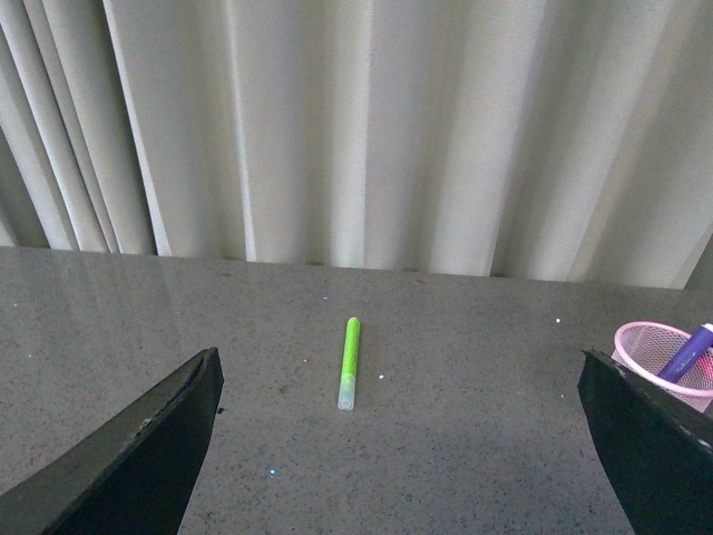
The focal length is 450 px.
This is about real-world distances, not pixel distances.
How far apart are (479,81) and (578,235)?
264mm

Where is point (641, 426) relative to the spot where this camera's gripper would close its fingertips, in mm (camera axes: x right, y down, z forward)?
(43, 7, -21)

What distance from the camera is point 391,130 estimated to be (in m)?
0.570

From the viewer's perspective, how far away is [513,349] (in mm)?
534

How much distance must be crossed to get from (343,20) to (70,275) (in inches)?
20.07

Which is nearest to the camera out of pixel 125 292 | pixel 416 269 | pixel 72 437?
pixel 72 437

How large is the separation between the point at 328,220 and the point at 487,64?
0.969 feet

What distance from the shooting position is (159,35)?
527mm

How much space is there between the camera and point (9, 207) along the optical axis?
677mm

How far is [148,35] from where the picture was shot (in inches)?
20.48

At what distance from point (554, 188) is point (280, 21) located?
1.369 ft

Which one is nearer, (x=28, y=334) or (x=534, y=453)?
(x=534, y=453)

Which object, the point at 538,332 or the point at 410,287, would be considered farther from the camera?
the point at 410,287

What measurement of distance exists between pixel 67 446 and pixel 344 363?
26.6 cm

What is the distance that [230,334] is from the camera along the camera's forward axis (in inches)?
21.05

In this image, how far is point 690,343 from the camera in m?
0.414

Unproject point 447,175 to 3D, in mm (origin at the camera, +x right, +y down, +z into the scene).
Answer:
(125, -135, 610)

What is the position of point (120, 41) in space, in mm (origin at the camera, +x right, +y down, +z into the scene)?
(-272, -268, 508)

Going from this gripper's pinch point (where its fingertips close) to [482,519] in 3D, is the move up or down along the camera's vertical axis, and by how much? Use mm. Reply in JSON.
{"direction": "down", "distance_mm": 174}

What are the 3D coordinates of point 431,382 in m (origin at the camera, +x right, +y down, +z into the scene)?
(0.081, 0.117, 0.478)

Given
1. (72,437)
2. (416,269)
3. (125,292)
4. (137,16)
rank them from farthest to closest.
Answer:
1. (416,269)
2. (125,292)
3. (137,16)
4. (72,437)

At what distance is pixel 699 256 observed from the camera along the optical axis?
0.656 meters

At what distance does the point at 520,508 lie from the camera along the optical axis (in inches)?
14.15

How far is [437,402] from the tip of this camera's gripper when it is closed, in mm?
376

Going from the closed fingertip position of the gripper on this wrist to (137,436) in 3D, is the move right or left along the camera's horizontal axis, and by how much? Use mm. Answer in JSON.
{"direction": "left", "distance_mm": 44}

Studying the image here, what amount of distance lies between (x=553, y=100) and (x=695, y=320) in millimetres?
360
